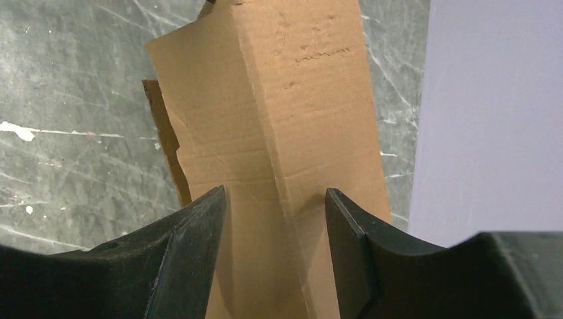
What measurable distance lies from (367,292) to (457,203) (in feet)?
1.599

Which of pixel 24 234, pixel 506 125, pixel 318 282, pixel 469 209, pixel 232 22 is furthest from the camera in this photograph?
pixel 469 209

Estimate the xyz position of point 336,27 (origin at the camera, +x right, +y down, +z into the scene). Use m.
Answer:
(0.026, -0.067, 0.148)

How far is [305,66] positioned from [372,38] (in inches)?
15.61

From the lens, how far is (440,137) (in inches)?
20.14

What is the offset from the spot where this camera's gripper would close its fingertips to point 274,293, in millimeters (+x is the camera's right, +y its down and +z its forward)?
(-1, 52, 1)

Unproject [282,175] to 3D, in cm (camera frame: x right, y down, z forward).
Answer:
(-0.2, 0.8, 13.3)

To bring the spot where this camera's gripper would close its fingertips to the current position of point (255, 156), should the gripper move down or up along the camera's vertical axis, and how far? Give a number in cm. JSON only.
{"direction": "up", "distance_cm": 1.9}

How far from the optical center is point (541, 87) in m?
0.385

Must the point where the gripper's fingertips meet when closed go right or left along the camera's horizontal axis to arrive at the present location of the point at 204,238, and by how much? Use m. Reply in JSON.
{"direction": "left", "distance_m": 0.026}

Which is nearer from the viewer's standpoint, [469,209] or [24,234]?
[24,234]

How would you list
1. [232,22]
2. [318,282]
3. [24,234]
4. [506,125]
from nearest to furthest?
[232,22] < [318,282] < [24,234] < [506,125]

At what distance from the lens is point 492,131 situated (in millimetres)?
437

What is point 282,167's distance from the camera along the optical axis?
0.437 ft

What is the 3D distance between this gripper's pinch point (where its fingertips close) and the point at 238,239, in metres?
0.032

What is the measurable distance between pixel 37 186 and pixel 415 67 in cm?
58.5

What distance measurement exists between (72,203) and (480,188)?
0.558m

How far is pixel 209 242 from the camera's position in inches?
4.64

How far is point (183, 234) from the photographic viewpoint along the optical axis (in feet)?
0.290

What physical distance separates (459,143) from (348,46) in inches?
16.51

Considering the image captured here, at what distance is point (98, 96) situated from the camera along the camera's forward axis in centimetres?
32.1

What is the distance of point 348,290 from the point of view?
3.69 inches

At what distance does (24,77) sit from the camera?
29.3 cm

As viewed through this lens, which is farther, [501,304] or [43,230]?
[43,230]

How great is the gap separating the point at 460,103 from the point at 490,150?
94 millimetres

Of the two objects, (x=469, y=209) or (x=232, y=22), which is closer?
(x=232, y=22)

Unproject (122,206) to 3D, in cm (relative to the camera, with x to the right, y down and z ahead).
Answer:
(-19.5, 5.7, 34.0)
